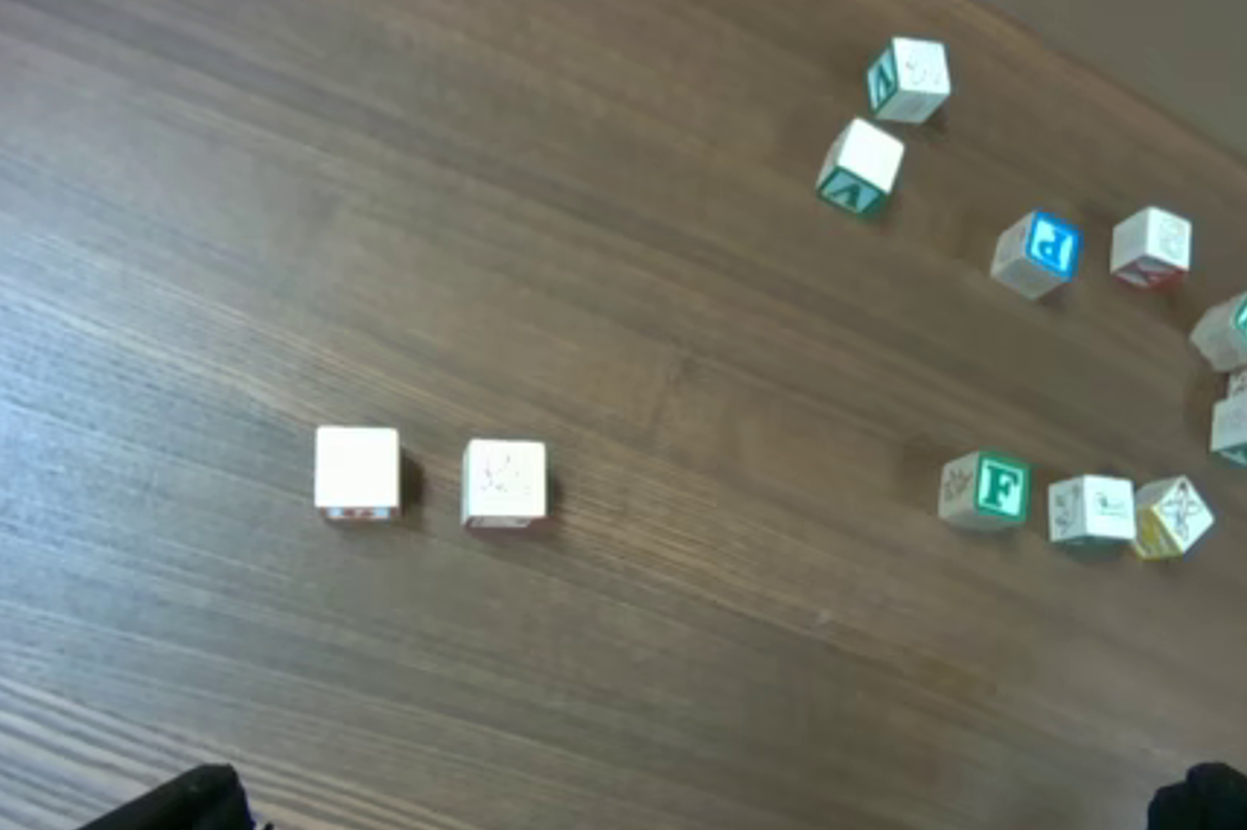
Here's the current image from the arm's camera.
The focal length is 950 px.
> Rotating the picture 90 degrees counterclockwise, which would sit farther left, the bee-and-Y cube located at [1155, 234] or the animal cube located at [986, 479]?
the bee-and-Y cube
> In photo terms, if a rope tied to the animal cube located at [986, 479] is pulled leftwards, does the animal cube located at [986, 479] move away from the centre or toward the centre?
toward the centre
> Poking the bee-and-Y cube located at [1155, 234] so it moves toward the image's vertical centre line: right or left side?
right
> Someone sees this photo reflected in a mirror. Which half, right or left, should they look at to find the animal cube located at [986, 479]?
left
